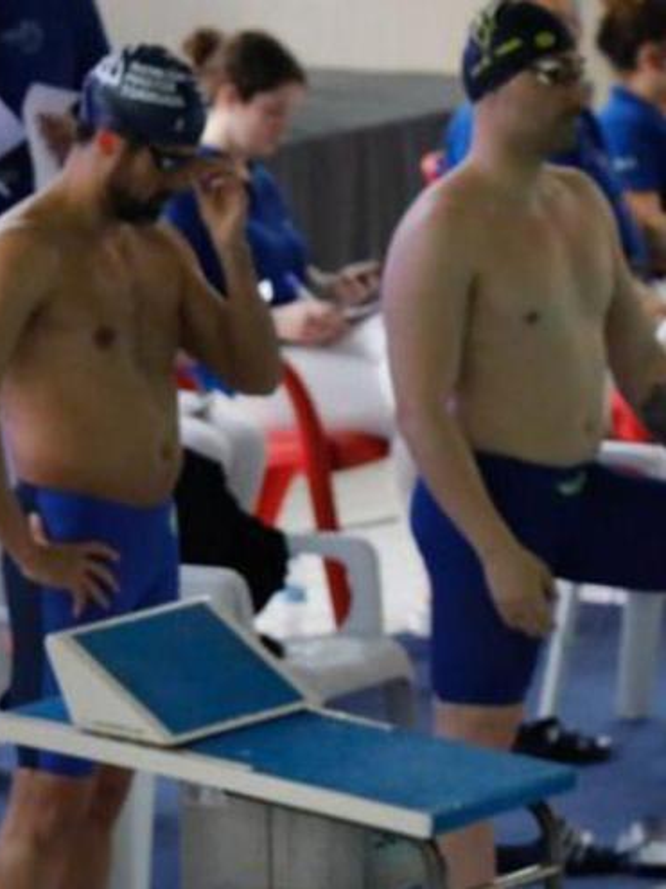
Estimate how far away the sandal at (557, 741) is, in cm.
1327.3
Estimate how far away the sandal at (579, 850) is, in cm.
1150.8
